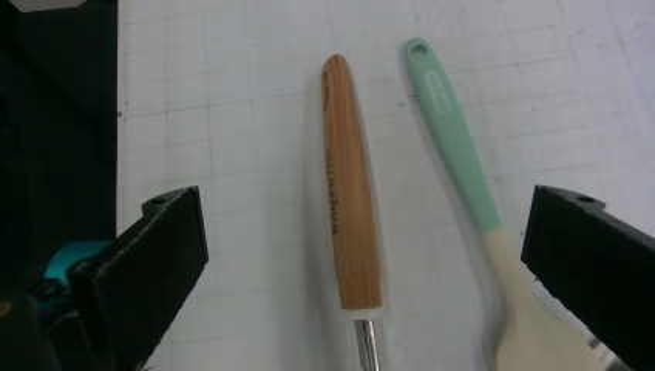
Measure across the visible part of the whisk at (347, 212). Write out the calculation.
Real size ≈ 2.0 cm
Opposite edges: (329, 215), (374, 210)
Size in pixels = √((374 − 329)² + (215 − 210)²) = 45 px
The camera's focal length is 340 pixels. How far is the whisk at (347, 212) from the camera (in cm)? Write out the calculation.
Distance from the camera = focal length × real size ÷ size in pixels = 340 × 2.0 ÷ 45 = 15.1 cm
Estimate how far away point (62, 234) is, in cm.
24.7
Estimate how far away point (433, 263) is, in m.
0.16
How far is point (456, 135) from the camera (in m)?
0.16
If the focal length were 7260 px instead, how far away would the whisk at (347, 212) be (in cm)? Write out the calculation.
Distance from the camera = focal length × real size ÷ size in pixels = 7260 × 2.0 ÷ 45 = 322.7 cm
